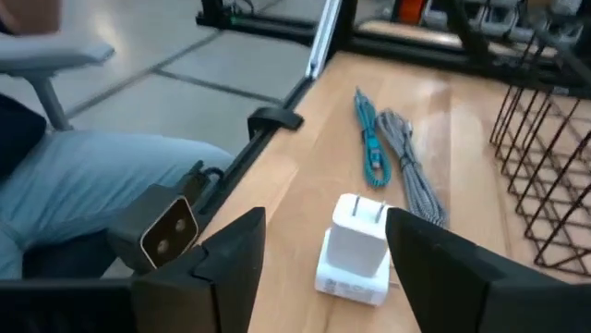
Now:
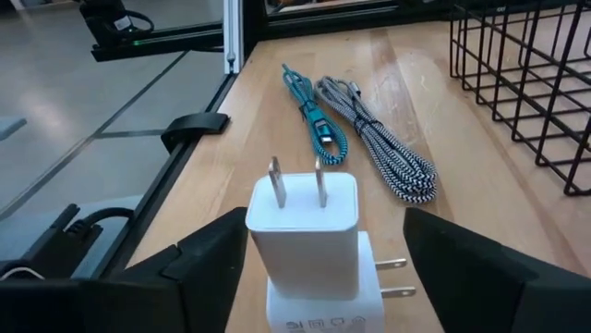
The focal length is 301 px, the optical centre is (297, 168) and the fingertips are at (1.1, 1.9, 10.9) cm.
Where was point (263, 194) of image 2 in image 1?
[345, 205]
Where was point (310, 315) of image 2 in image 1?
[342, 279]
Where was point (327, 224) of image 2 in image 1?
[375, 233]
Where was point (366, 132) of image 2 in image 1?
[407, 170]
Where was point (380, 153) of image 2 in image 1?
[413, 189]
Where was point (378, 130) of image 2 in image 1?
[416, 171]
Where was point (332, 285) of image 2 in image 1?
[362, 266]
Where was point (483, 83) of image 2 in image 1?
[512, 156]
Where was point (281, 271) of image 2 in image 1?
[337, 249]
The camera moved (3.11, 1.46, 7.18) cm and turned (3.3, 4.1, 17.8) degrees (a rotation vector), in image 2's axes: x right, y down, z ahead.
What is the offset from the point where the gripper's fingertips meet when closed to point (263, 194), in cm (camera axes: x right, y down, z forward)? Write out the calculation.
Same point in image 1: (345, 205)
Lens distortion: small
Corrected for the turn = (345, 205) rotated by (-3.3, -4.1, -17.8) degrees = (335, 209)
Parallax in x = 335 - 263 = 72 px
Pixels from centre = 335 - 297 = 38 px
Depth = (focal length * move right - pixels from centre * move ahead) / parallax = (301 * 3.11 - 38 * 7.18) / 72 = (936.11 - 272.84) / 72 = 663.27 / 72 = 9.2 cm
Right of the camera = (x - centre x) * depth / focal length = (263 - 297) * 9.2 / 301 = -1.0 cm
Down from the camera = (y - centre y) * depth / focal length = (194 - 168) * 9.2 / 301 = 0.8 cm
Offset = (right, down, depth) - fingertips = (-1.0, 0.8, 9.2) - (1.1, 1.9, 10.9) = (-2.1, -1.1, -1.7) cm
Would the fingertips close on that exact spot? maybe
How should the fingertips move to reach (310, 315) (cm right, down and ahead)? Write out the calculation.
Same point in image 1: (342, 279)
Lens distortion: small
Corrected for the turn = (342, 279) rotated by (-3.3, -4.1, -17.8) degrees = (356, 281)
Parallax in x = 356 - 310 = 46 px
Pixels from centre = 356 - 297 = 59 px
Depth = (focal length * move right - pixels from centre * move ahead) / parallax = (301 * 3.11 - 59 * 7.18) / 46 = (936.11 - 423.62) / 46 = 512.49 / 46 = 11.1 cm
Right of the camera = (x - centre x) * depth / focal length = (310 - 297) * 11.1 / 301 = 0.5 cm
Down from the camera = (y - centre y) * depth / focal length = (315 - 168) * 11.1 / 301 = 5.4 cm
Offset = (right, down, depth) - fingertips = (0.5, 5.4, 11.1) - (1.1, 1.9, 10.9) = (-0.6, 3.5, 0.2) cm
Would the fingertips close on that exact spot? no
